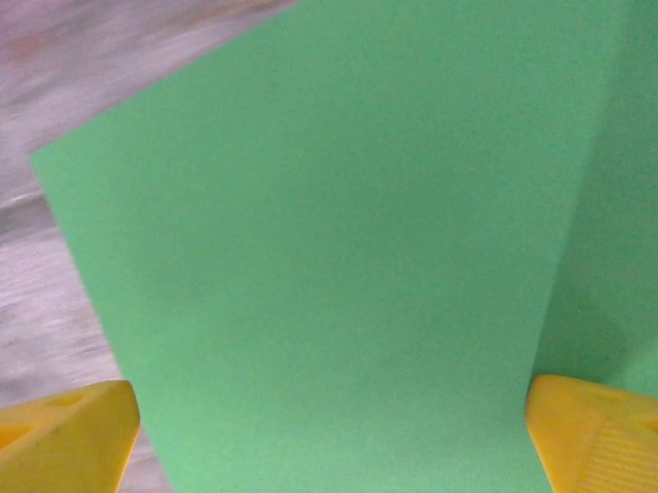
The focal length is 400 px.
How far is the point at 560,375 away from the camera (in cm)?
9.1

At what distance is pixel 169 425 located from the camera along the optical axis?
0.411ft

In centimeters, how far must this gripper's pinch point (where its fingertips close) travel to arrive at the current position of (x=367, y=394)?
1.5

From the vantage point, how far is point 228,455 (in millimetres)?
121

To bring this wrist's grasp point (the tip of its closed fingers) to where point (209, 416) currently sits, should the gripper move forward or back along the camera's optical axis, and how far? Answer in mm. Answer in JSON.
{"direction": "forward", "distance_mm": 27}

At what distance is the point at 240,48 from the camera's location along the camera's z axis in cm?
9.7

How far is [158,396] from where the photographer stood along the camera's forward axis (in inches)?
4.89

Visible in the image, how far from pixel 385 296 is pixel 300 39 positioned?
0.064 metres

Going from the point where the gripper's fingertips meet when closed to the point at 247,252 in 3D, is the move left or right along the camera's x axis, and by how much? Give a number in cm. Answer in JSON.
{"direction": "left", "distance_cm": 2.3}

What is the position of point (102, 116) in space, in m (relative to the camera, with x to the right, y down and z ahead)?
(-0.063, -0.036, 0.111)

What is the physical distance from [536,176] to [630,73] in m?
0.025

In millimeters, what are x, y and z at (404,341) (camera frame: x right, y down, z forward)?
(18, 23, 100)

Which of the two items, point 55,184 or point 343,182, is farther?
point 55,184

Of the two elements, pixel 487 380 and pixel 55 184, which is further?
pixel 55 184

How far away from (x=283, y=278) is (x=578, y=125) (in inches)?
2.95

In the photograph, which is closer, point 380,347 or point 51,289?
point 380,347

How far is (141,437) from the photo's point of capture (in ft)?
0.425

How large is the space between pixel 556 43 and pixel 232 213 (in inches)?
3.22

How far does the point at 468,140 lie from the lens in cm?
8.7

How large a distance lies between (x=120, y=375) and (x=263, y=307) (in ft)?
0.189

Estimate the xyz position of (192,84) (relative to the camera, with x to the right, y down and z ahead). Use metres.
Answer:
(-0.035, -0.041, 0.102)

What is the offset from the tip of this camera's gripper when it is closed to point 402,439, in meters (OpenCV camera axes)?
(0.018, 0.015, 0.012)

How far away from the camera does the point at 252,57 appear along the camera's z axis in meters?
0.096

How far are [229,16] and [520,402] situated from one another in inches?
4.56

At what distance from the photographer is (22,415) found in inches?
2.92
